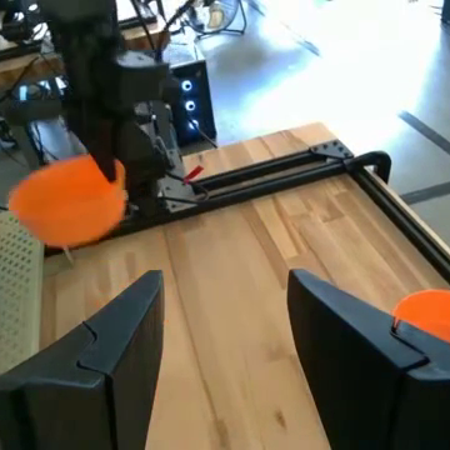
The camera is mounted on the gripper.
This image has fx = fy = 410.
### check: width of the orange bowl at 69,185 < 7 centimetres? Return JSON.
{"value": false}

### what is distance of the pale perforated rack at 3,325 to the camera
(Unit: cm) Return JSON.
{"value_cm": 43.5}

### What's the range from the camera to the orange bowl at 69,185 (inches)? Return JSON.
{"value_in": 17.7}

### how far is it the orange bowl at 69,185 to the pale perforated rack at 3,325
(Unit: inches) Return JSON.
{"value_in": 6.5}

